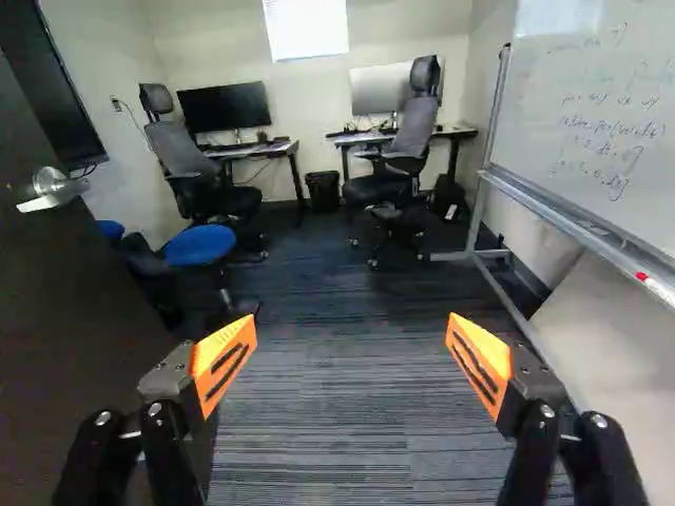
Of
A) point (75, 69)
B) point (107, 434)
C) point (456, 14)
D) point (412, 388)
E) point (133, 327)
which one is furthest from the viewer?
point (456, 14)

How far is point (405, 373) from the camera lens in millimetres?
1160

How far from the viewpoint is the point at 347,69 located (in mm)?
2313

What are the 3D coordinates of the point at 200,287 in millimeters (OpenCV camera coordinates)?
(-1064, 171, 1833)

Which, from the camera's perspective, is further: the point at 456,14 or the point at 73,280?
the point at 456,14

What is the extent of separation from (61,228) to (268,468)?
0.959 metres

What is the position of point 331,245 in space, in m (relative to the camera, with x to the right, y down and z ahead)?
(-0.135, -0.164, 2.210)

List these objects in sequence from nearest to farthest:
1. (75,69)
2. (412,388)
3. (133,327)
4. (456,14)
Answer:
(133,327), (412,388), (75,69), (456,14)

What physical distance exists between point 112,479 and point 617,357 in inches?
50.04

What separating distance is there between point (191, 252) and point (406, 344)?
114.0cm

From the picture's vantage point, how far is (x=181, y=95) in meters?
2.259

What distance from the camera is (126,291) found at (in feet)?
2.184

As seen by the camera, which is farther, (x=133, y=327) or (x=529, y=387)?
(x=133, y=327)

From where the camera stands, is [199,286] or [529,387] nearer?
[529,387]

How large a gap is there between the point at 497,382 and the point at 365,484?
99.9 centimetres

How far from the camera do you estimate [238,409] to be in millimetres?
1090

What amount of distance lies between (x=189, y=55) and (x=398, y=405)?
10.678 feet

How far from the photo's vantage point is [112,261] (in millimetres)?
633

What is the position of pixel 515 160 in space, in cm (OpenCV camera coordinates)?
(79.2, -48.6, 117.8)

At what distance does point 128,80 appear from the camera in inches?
77.35

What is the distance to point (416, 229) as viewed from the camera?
2272 mm

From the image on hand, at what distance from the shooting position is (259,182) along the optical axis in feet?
9.679

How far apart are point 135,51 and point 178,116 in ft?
1.877
